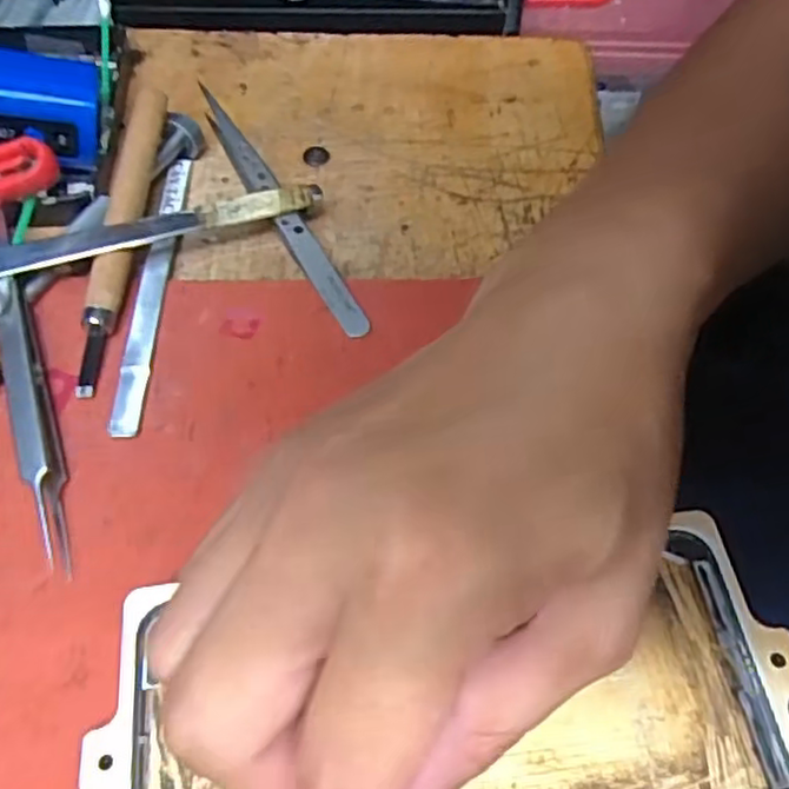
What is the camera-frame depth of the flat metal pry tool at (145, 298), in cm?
27.4
